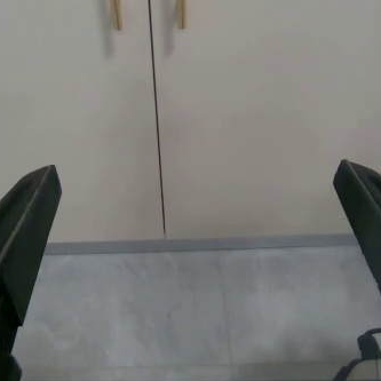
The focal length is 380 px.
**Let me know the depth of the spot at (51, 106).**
0.552 m

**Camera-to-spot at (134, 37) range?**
0.491 m

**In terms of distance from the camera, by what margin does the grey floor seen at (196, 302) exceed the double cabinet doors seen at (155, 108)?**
0.222 m

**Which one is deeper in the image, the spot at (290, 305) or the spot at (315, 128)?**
the spot at (290, 305)

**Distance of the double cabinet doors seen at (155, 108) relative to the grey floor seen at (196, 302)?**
0.433 m

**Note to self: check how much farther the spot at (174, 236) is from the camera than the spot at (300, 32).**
0.275 m

